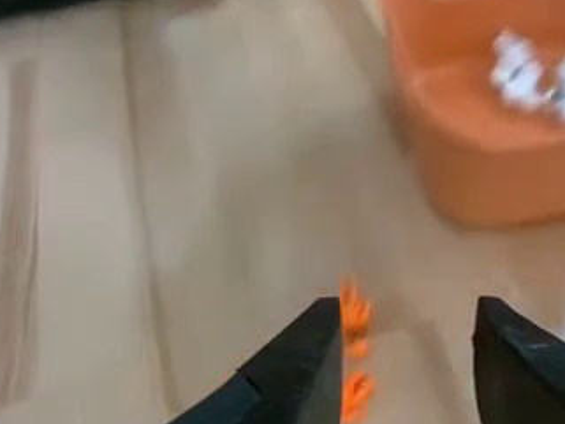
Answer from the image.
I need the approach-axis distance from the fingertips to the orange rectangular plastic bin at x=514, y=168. Estimated 133 millimeters.
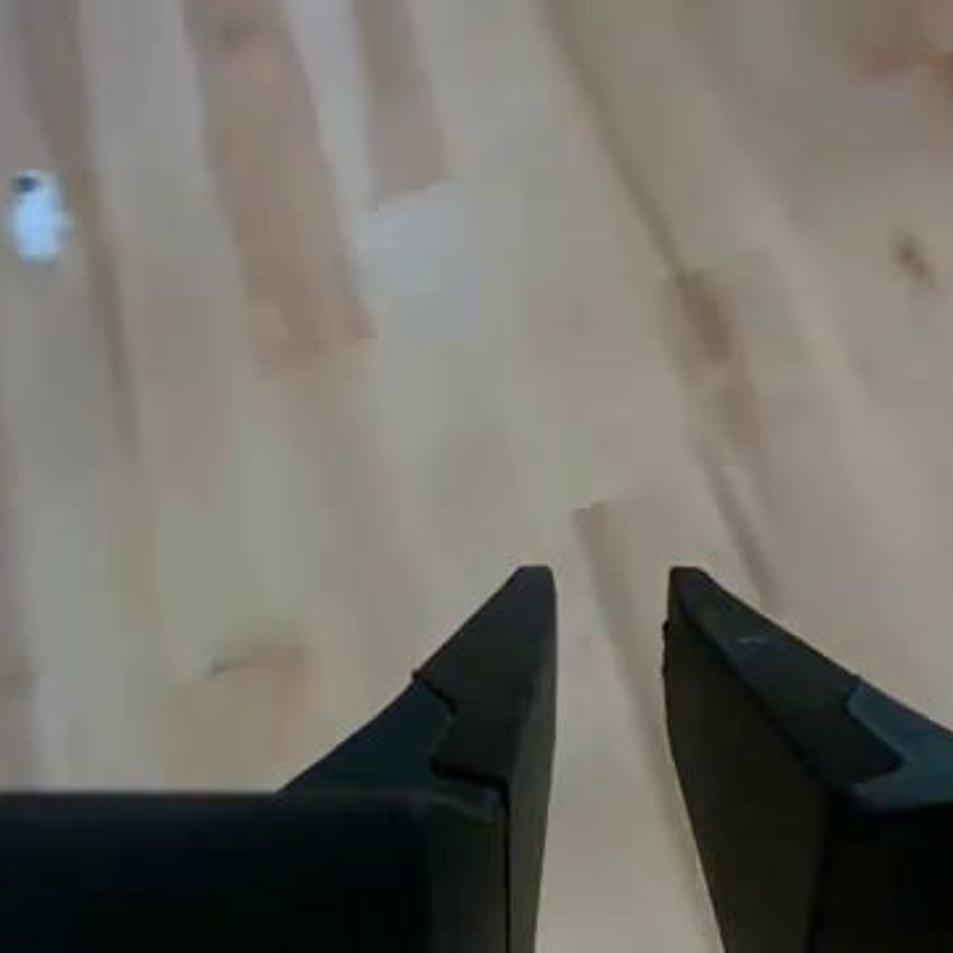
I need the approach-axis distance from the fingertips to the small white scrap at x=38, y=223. Estimated 235 millimeters.
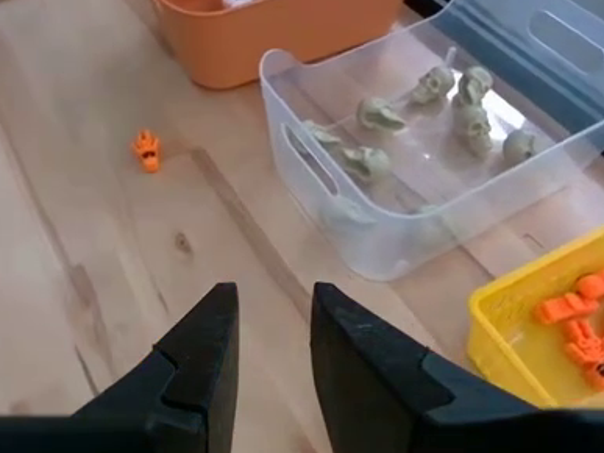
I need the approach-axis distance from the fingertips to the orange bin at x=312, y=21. Estimated 293 millimeters.
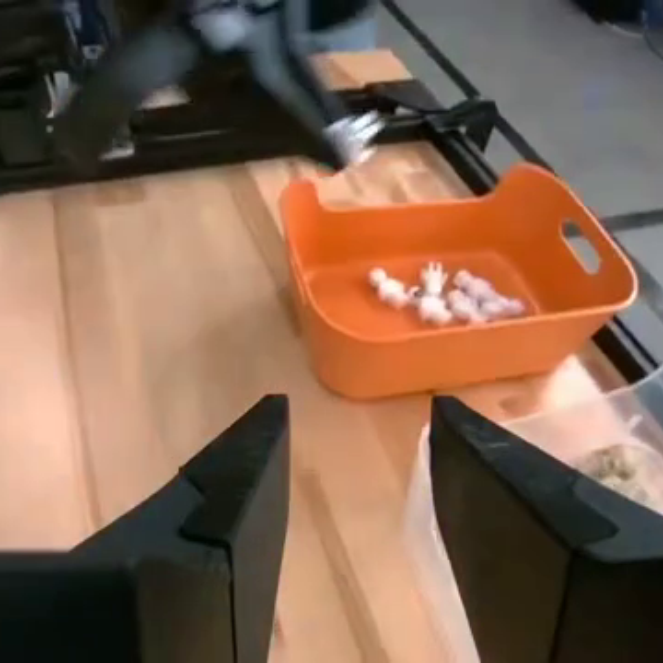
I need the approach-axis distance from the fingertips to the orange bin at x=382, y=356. Estimated 203 millimeters.
